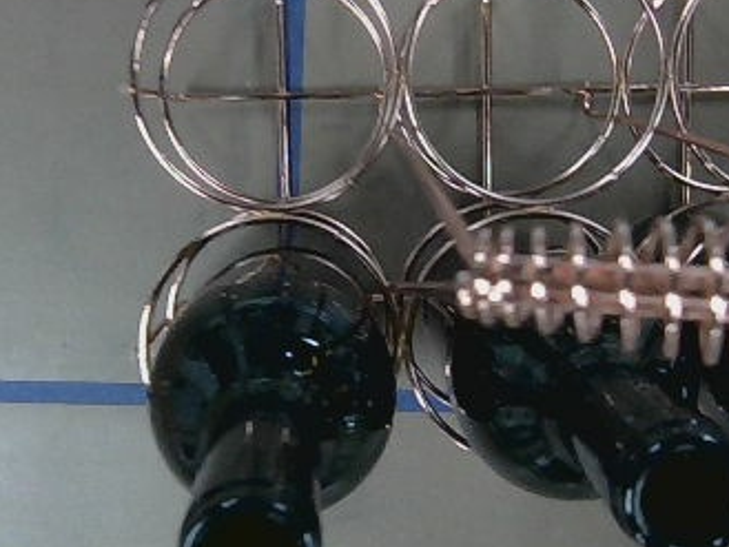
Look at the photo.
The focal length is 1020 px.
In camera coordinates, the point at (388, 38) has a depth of 418 mm.
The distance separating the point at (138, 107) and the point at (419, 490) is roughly 206 mm.
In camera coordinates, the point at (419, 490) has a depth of 458 mm.
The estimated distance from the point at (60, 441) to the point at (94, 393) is 26 mm.
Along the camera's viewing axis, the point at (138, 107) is 425 mm out.
